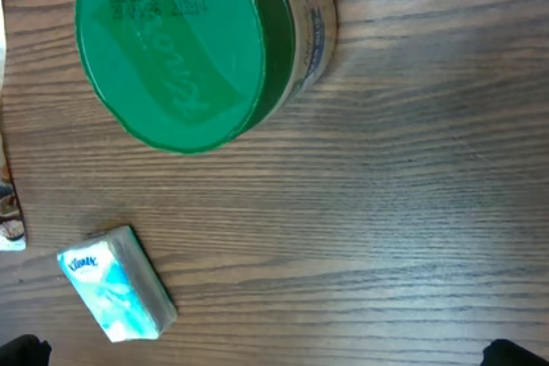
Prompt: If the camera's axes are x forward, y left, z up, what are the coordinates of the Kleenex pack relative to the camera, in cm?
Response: (26.8, 10.5, -4.1)

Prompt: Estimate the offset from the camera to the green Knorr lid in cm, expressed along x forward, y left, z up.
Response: (12.1, 2.5, 5.0)

